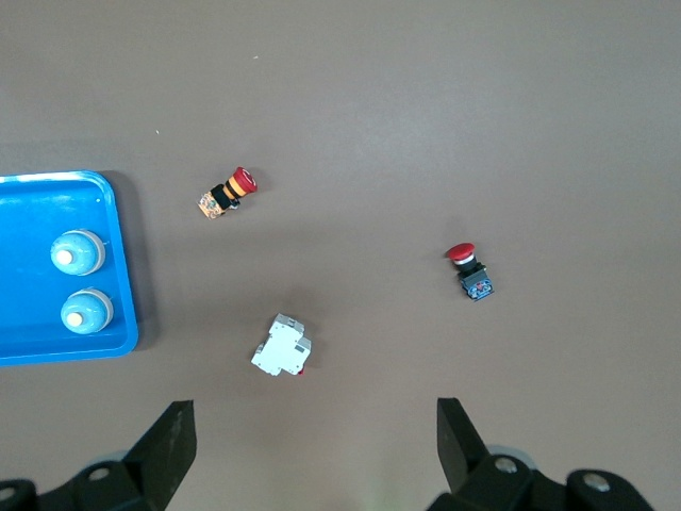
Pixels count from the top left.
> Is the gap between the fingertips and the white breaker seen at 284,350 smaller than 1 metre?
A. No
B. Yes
B
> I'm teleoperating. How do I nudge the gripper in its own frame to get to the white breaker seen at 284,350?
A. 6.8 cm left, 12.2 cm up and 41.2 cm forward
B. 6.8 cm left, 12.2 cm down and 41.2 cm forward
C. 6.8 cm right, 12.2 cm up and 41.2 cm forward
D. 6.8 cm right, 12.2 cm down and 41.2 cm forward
B
